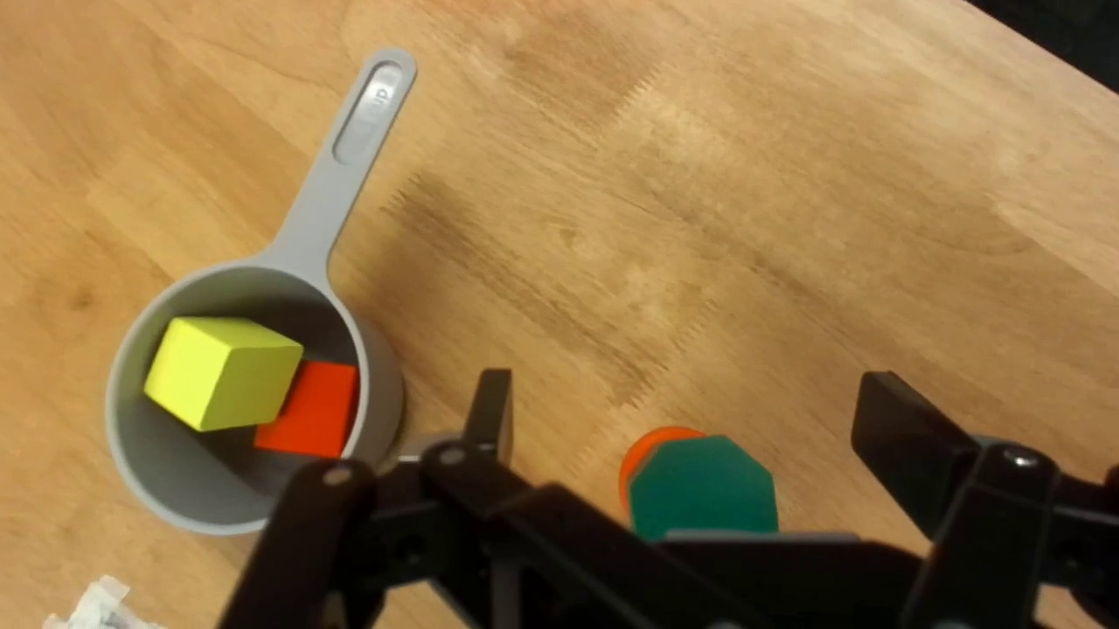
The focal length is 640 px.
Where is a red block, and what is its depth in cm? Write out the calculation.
Location: (309, 429)
Endpoints: (300, 453), (313, 362)
Span in the image = √((313 − 300)² + (453 − 362)²) = 92 px
True span ≈ 3.2 cm
Depth = focal length × true span ÷ span in the image = 640 × 3.2 ÷ 92 = 22.3 cm
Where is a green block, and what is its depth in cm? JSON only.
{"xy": [227, 361], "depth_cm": 20.2}
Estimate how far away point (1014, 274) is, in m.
0.249
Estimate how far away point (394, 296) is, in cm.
26.6
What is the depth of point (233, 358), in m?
0.203
